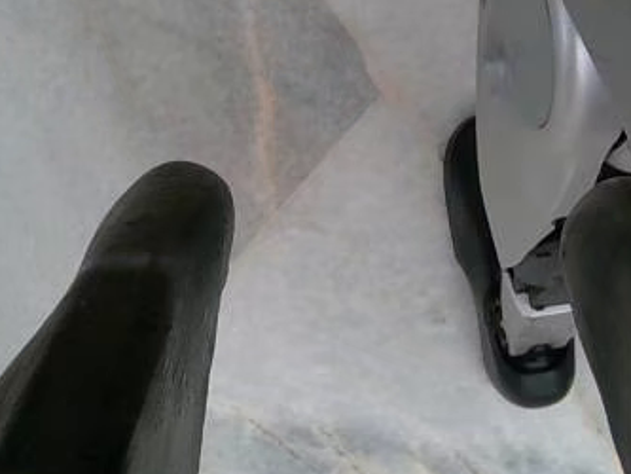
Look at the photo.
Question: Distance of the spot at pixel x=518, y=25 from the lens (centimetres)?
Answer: 20.4 cm

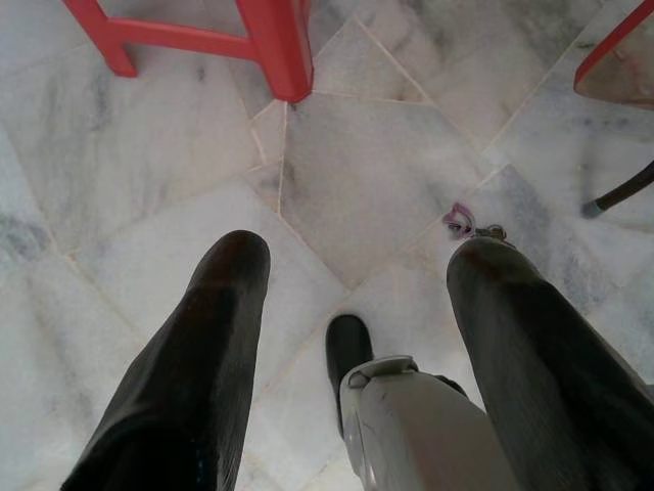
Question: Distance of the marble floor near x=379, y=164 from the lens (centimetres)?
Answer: 67.7 cm

